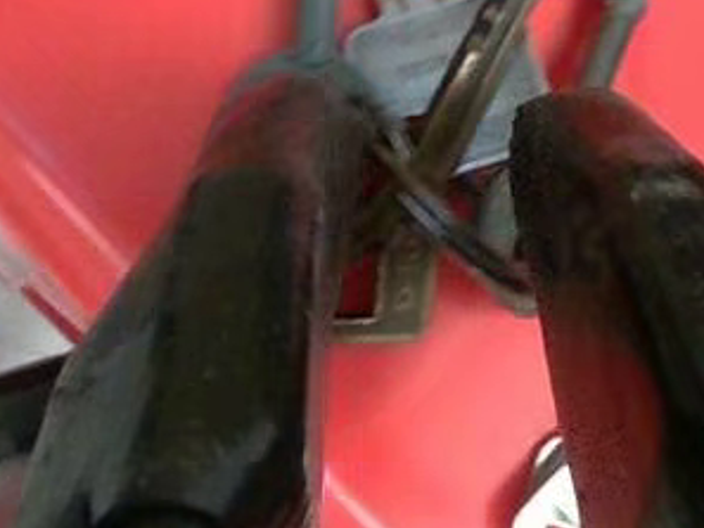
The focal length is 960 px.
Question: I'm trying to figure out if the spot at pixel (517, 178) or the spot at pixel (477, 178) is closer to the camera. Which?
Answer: Between the spot at pixel (477, 178) and the spot at pixel (517, 178), the nearer to the camera turns out to be the spot at pixel (517, 178).

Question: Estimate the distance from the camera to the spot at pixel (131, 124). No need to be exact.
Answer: Along the camera's viewing axis, the spot at pixel (131, 124) is 11 centimeters out.

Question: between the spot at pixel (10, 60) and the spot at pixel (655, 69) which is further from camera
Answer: Given the spot at pixel (10, 60) and the spot at pixel (655, 69), the farther one from the lens is the spot at pixel (655, 69).

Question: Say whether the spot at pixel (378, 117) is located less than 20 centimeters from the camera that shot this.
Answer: yes

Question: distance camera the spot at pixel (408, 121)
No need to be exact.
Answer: The z-distance from the camera to the spot at pixel (408, 121) is 11 centimeters.

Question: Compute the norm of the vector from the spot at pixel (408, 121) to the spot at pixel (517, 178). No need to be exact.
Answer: The actual distance between the spot at pixel (408, 121) and the spot at pixel (517, 178) is close to 2 centimeters.

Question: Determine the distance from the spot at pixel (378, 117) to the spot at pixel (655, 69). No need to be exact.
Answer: In the real scene, the spot at pixel (378, 117) and the spot at pixel (655, 69) are separated by 5 centimeters, point to point.

